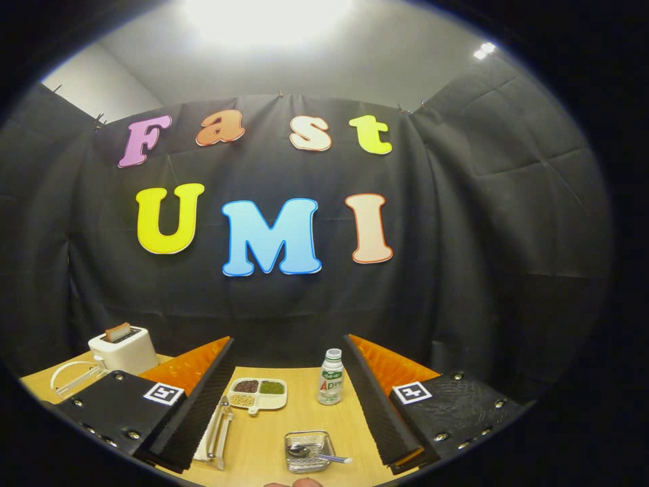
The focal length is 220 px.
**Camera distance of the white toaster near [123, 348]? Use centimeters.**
32.5

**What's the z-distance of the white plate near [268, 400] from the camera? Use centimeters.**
41.0

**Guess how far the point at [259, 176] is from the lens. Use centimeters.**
76.6

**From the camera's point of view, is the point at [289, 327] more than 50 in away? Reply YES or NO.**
NO

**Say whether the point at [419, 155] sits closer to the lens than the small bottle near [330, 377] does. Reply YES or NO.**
NO

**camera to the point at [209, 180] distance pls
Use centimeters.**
72.4

